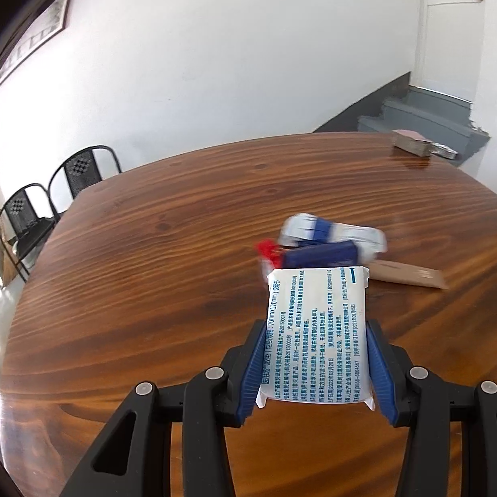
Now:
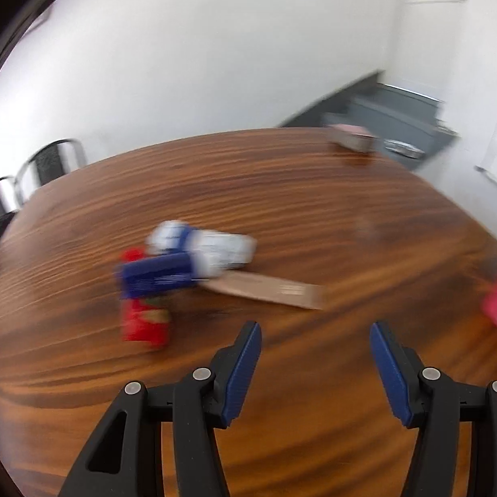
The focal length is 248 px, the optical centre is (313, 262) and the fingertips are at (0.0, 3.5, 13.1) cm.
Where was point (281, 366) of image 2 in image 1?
[434, 333]
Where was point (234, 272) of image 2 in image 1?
[379, 260]
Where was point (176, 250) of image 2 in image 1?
[318, 241]
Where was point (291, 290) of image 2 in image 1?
[425, 274]
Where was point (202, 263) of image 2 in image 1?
[362, 251]
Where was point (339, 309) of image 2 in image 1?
[461, 288]
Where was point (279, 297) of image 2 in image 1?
[419, 280]
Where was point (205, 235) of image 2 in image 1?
[344, 228]
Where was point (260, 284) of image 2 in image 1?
[401, 270]
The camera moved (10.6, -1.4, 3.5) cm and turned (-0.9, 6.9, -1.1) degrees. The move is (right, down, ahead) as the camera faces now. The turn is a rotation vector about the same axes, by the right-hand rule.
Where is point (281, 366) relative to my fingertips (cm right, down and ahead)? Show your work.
Match in image 1: (434, 333)
Lens distortion: too large to triangulate
Depth by eye ≈ 17.0 cm
Right of the camera ≈ -2.3 cm
Down from the camera ≈ 7.6 cm
From the fingertips = (right, down, depth) - fingertips = (-2.3, 7.6, 17.0) - (0.0, 3.5, 13.1) = (-2.3, 4.1, 3.9) cm
Would the fingertips close on that exact spot? no
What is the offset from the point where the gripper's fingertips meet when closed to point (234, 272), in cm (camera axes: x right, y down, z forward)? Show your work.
Match in image 1: (379, 260)
Lens distortion: small
With the camera's turn undone = (379, 260) rotated by (0.9, -6.9, 1.1) degrees = (348, 257)
Parallax in x = 348 - 234 = 114 px
Pixels from centre = 348 - 313 = 35 px
Depth = (focal length · move right - pixels from centre · move ahead) / parallax = (248 · 10.6 - 35 · 3.5) / 114 = (2628.8 - 122.5) / 114 = 2506.3 / 114 = 22.0 cm
Right of the camera ≈ -7.3 cm
Down from the camera ≈ 0.9 cm
From the fingertips = (right, down, depth) - fingertips = (-7.3, 0.9, 22.0) - (0.0, 3.5, 13.1) = (-7.3, -2.6, 8.9) cm
Would the fingertips close on that exact spot? no
